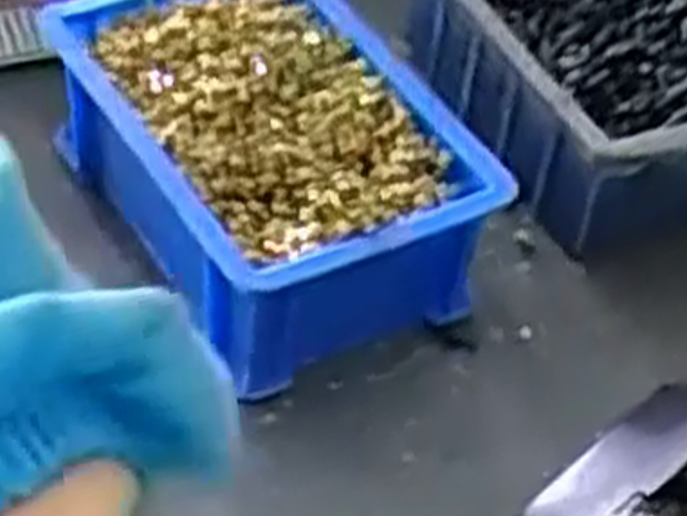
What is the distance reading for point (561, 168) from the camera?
49.5 centimetres

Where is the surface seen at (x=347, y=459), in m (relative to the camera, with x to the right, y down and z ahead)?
(0.001, 0.060, 0.417)

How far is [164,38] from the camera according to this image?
0.475 metres

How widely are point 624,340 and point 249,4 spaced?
173 millimetres

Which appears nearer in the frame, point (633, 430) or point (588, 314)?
point (633, 430)

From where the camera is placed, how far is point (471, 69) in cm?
52.3

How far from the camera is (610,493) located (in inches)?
16.05

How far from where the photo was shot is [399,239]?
1.374 feet

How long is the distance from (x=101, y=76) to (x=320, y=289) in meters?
0.104

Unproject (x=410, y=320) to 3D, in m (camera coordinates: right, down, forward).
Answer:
(0.021, 0.020, 0.457)

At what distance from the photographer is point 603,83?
51.2 cm

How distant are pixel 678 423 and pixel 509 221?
4.11 inches

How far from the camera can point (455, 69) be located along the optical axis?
1.751 feet

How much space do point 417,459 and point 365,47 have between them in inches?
5.72

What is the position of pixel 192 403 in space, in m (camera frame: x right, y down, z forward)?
(-0.023, 0.022, 0.209)

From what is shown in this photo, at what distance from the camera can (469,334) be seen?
46.9cm

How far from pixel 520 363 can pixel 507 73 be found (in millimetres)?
104

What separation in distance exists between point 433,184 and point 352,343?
56mm

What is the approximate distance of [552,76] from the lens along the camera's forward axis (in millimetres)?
507
